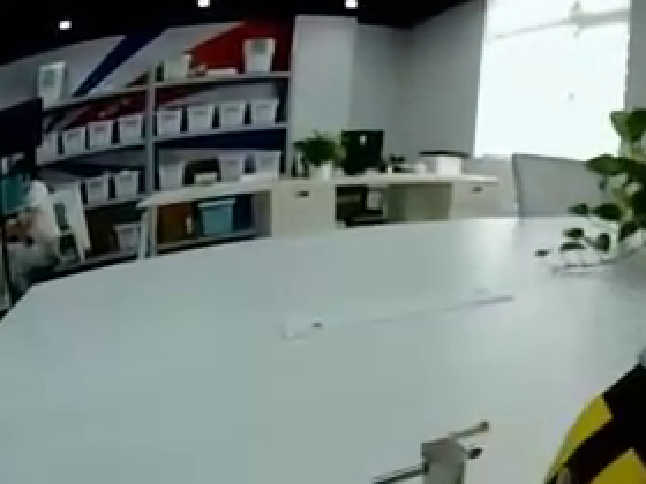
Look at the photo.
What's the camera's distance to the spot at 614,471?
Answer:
13.4 centimeters.
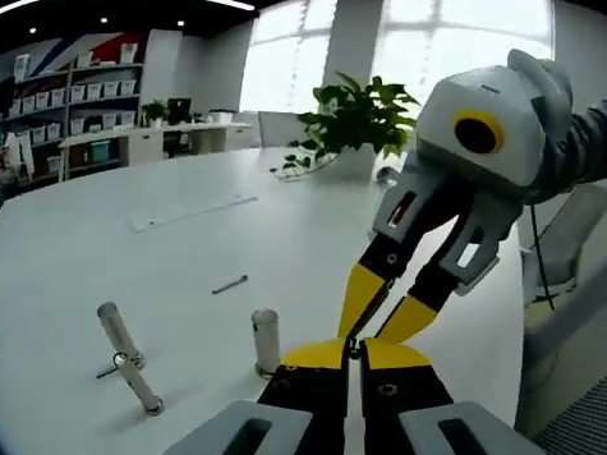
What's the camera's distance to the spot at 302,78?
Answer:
320.2 centimeters.
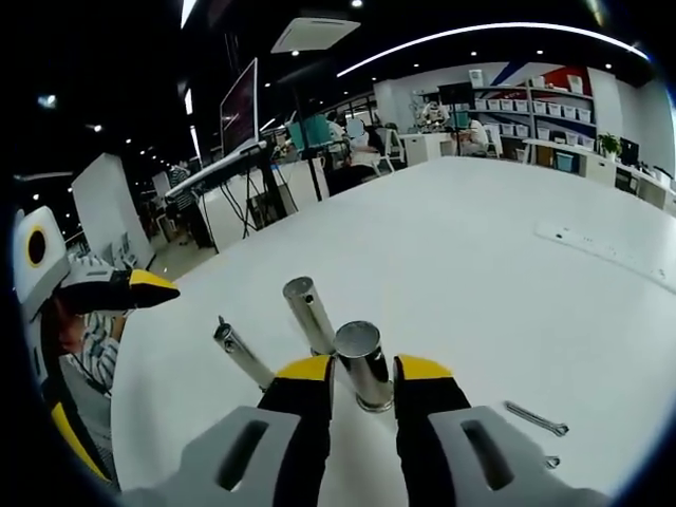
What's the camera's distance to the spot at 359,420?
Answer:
10.6 centimeters.
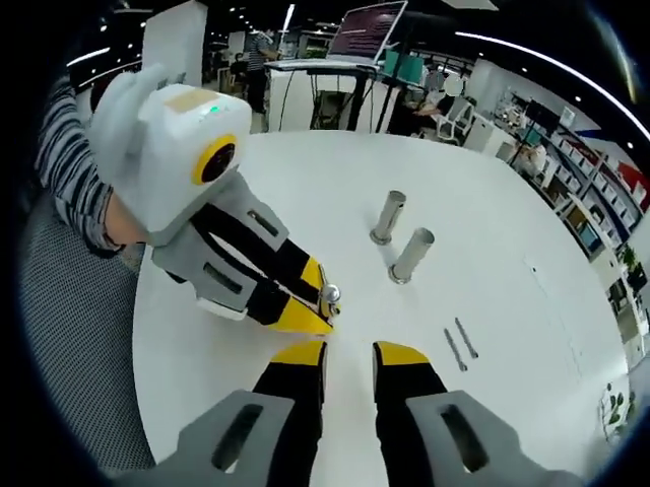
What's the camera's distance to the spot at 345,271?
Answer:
21.7 centimeters.
